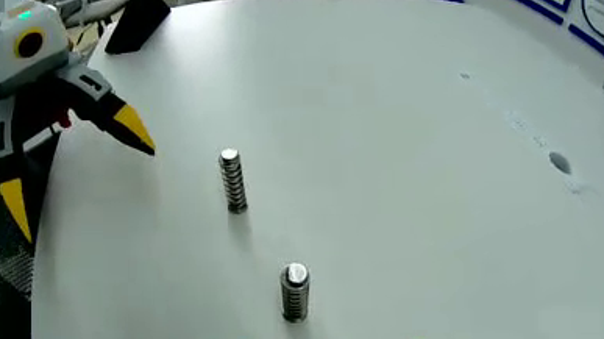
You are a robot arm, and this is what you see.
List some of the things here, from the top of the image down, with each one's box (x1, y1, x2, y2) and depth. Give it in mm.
- silver metal screw: [219, 148, 248, 212], 219 mm
- silver metal screw: [281, 262, 311, 322], 165 mm

